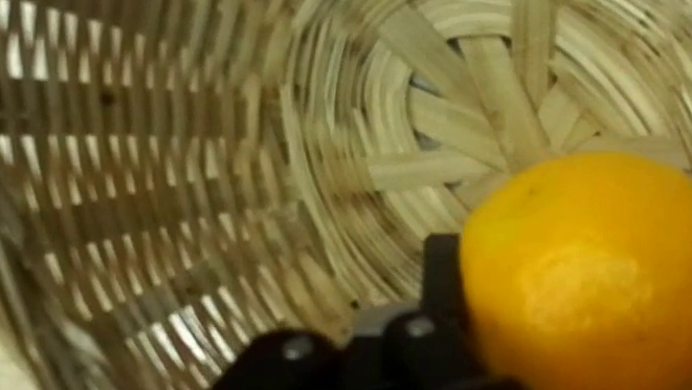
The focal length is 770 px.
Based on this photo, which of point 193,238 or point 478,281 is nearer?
point 478,281

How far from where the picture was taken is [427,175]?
17.4 centimetres

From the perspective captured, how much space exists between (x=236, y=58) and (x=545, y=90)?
67 millimetres

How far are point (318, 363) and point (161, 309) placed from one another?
0.057 m

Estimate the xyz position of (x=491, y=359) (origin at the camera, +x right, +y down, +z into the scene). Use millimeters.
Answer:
(25, 28, 129)

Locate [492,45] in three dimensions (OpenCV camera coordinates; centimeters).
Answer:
(3.2, -3.2, 16.4)

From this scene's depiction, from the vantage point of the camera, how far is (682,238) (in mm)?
125

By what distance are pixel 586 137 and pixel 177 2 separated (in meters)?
0.090

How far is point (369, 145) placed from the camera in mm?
174

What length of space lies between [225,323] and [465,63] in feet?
0.248

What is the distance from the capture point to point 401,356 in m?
0.114

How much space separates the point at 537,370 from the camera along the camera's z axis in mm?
124

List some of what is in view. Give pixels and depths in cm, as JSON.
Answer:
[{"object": "round woven basket", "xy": [90, 135], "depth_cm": 14.9}, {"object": "orange", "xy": [604, 273], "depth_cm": 12.2}]

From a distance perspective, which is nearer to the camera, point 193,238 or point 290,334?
point 290,334

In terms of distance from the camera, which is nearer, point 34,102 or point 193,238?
point 34,102

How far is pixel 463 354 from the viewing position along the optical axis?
11.3 centimetres

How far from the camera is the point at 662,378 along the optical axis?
0.120 m

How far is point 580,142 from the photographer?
16.6cm
